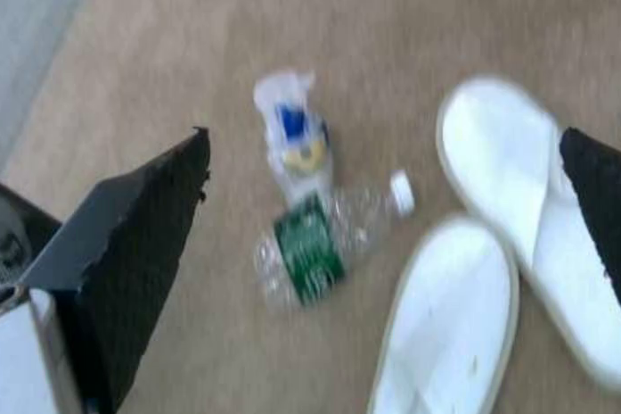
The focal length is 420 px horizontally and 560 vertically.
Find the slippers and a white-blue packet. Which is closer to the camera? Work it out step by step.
Slippers: at (451, 327), depth ≈ 36.1 cm
White-blue packet: at (295, 135), depth ≈ 47.1 cm
Depths: 36.1 < 47.1
Answer: slippers
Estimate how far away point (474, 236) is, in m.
0.382
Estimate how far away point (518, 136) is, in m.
0.384
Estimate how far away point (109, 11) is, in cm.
86.5
